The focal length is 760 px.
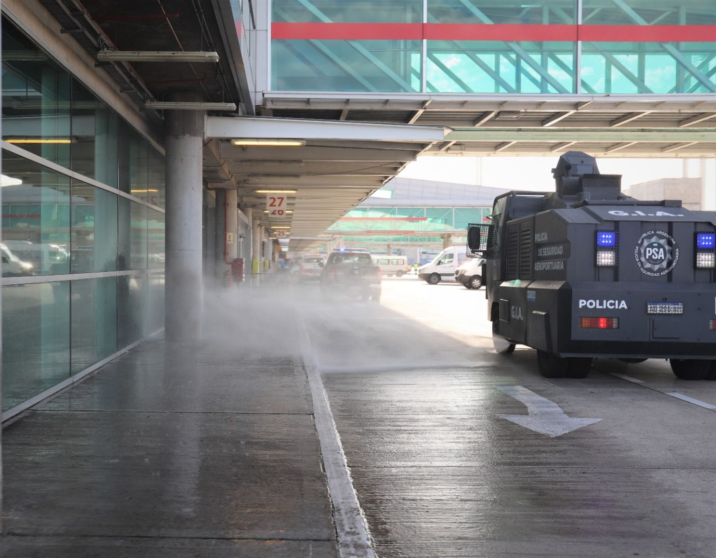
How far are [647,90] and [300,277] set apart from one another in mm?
28290

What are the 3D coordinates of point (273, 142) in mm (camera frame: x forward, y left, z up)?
(15164, 1696, 2738)

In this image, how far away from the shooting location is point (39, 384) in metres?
8.12

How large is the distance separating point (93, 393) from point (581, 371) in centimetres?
618

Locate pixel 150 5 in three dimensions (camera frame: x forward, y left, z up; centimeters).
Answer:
(879, 241, 318)

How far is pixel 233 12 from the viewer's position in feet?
30.0

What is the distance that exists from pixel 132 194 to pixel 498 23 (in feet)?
27.1

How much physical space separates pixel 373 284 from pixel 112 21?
66.2 feet

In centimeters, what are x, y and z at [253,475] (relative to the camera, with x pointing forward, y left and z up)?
(545, 75, -141)

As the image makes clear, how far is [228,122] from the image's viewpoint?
1445 centimetres

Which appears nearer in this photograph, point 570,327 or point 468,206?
point 570,327

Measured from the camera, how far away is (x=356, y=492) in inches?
201

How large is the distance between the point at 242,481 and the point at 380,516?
1.14 meters

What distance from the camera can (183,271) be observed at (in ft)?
46.7

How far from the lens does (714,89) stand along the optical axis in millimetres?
15938

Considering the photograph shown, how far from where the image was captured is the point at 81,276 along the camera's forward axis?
941 centimetres

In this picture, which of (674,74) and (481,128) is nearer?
(674,74)

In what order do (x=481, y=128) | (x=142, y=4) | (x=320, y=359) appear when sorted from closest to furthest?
(x=142, y=4) < (x=320, y=359) < (x=481, y=128)

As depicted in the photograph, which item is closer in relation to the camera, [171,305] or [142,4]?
[142,4]

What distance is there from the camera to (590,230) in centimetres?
935

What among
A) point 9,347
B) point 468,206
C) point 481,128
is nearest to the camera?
point 9,347

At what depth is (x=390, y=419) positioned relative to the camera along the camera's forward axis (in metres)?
7.54

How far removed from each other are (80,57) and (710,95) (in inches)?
494
